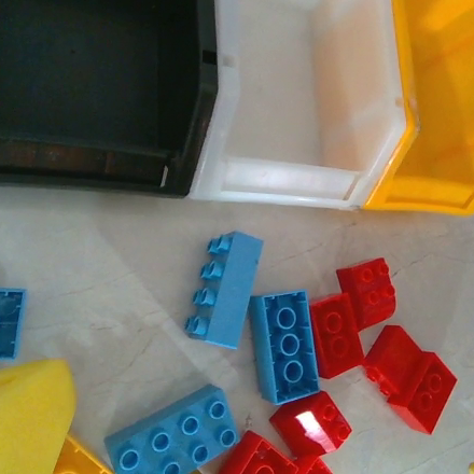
In reach or out of reach: with a 34 cm straight-line reach from the fingertips, is the red lego at pixel (334,326) within reach? True or false? true
The red lego at pixel (334,326) stays where it is. Does the blue brick at pixel (221,301) need to be moved left or right to reach it? right
After the gripper moves 7.3 cm in its pointing direction, are the fingertips beyond the point level with the blue lego at pixel (279,316)? True or false? false
From the blue brick at pixel (221,301), in which camera directions and by how much does the blue lego at pixel (279,316) lie? Left/right, up/down, forward/back please. 3.2 cm right; 1.6 cm down; 3.4 cm forward
